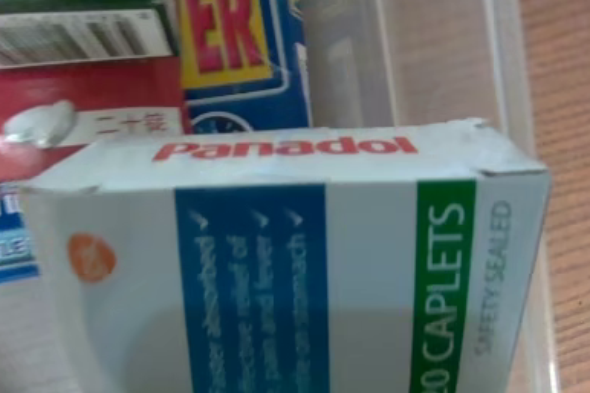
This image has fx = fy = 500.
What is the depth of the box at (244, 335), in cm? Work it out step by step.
Actual size ≈ 4.7 cm
Edge pixels: (66, 345), (519, 320)
Size in the image = √((519 − 66)² + (345 − 320)²) = 454 px
Depth = focal length × actual size ÷ size in the image = 500 × 4.7 ÷ 454 = 5.2 cm
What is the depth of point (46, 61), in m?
0.08
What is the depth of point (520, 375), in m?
0.18
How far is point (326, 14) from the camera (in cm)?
16.0
